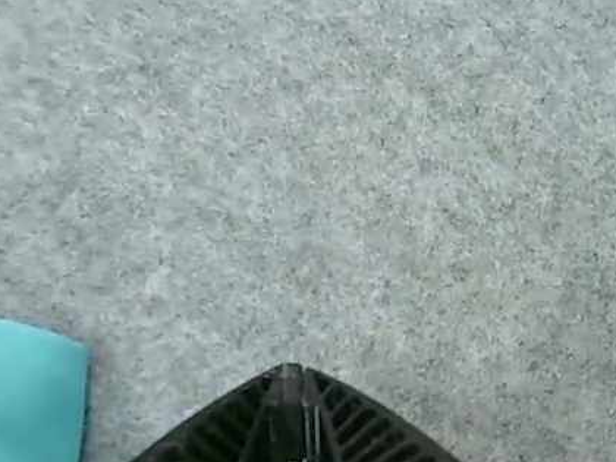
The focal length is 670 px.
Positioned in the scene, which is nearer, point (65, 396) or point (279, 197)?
point (65, 396)

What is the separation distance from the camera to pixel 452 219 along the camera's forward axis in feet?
0.616

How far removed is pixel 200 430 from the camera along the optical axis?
0.348 ft

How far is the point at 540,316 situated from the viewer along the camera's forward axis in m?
0.185

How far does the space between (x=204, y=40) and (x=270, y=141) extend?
0.112 feet

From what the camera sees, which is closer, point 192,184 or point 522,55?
point 192,184

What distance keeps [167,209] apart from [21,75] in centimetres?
5.1

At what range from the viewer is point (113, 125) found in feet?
0.586

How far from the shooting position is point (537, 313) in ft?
0.605

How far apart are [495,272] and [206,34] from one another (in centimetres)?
10.4

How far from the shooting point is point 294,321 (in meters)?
0.173

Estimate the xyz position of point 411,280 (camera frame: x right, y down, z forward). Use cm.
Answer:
(2.8, 1.4, 18.1)

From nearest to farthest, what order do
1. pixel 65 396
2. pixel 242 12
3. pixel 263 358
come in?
pixel 65 396, pixel 263 358, pixel 242 12

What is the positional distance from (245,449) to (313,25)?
132mm

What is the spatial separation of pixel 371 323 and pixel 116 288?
0.215 feet

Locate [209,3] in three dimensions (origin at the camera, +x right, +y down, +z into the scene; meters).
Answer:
(-0.028, -0.064, 0.193)

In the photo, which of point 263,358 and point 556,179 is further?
point 556,179

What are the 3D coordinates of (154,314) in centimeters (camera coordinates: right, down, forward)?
(-3.8, 2.1, 16.8)

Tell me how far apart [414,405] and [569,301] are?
5.5 cm

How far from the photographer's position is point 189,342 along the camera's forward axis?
0.167m

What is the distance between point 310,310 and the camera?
17.4 centimetres

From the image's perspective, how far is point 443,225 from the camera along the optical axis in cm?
18.7

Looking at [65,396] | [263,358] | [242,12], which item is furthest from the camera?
[242,12]
